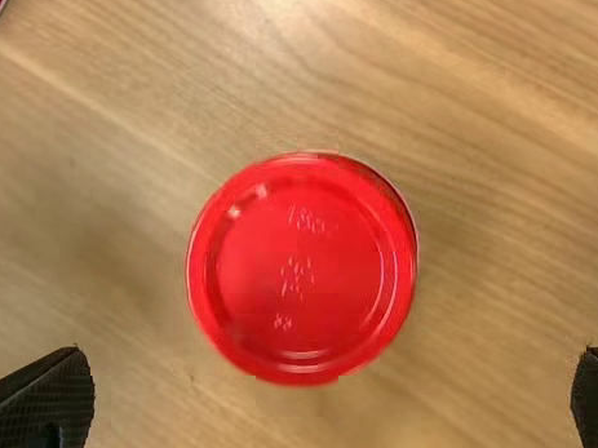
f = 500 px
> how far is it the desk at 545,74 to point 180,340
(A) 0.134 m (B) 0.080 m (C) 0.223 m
C
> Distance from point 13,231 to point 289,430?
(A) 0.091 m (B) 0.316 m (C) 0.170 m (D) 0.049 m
C
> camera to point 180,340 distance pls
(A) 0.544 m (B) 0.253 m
B
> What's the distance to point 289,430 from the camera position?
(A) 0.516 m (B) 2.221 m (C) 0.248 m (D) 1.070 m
C
